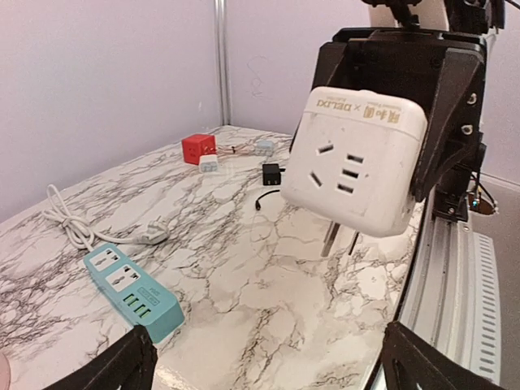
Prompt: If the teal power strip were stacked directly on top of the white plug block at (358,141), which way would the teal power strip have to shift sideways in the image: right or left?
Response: right

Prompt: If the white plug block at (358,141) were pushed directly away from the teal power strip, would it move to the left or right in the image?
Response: right

